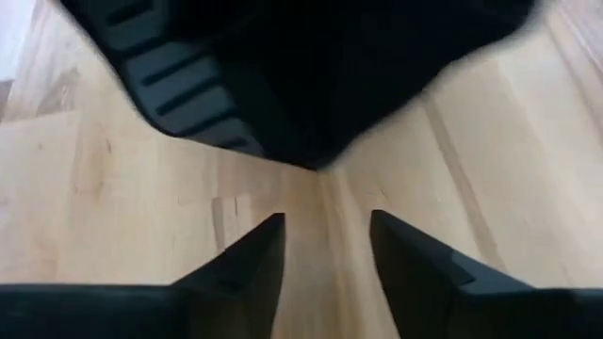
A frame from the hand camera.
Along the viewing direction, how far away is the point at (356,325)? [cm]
11 cm.
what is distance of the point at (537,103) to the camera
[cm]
14 cm.
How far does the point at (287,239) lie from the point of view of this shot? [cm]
13 cm.
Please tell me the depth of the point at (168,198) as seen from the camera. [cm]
14 cm.
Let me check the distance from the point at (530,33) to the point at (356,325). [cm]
17 cm.
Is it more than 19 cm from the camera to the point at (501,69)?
No.
